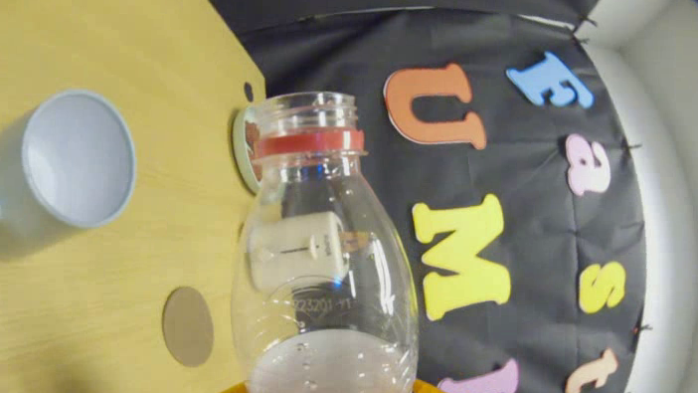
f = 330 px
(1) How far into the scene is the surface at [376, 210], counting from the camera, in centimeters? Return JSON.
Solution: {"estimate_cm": 10.0}
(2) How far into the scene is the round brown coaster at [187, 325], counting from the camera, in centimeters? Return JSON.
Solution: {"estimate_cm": 34.7}
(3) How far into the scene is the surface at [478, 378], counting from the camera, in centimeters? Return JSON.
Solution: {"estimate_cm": 80.8}
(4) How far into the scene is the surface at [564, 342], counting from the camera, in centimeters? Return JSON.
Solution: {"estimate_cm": 84.8}
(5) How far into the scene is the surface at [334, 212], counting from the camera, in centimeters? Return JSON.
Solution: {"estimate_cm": 9.1}
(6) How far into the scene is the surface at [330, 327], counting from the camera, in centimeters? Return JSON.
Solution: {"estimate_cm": 8.3}
